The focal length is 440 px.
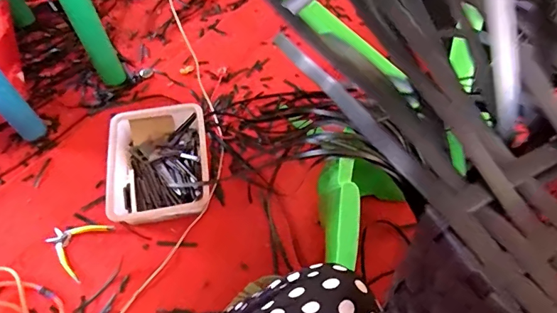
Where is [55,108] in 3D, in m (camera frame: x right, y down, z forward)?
(-0.590, -0.127, 1.157)

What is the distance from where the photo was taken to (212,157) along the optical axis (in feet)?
3.394

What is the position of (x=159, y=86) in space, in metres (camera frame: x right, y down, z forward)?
(-0.323, -0.190, 1.188)

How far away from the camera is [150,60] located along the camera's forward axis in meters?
1.269

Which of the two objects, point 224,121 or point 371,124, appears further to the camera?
point 224,121

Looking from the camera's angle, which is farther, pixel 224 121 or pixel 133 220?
pixel 224 121

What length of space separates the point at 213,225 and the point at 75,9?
0.580 m

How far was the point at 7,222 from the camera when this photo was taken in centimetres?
97.6

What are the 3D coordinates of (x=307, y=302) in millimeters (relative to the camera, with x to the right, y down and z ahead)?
(29, 143, 428)

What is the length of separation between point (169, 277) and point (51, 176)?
0.398 meters

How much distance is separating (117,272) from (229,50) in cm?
66.6

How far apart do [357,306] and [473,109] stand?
0.294m

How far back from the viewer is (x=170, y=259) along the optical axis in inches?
35.74

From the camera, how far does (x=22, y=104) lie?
1.028 metres

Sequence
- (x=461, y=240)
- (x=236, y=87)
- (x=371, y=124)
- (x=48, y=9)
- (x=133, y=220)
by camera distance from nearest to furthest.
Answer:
(x=461, y=240) < (x=371, y=124) < (x=133, y=220) < (x=236, y=87) < (x=48, y=9)

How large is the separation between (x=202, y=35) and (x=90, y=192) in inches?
22.06

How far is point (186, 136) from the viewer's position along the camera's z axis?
3.390 ft

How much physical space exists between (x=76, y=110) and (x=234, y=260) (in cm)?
57.3

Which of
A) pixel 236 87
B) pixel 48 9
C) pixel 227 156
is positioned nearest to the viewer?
pixel 227 156

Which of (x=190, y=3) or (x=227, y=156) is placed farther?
(x=190, y=3)

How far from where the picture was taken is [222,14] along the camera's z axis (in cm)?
134.0

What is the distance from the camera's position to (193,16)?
1329 millimetres

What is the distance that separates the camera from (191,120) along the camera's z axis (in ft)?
3.421
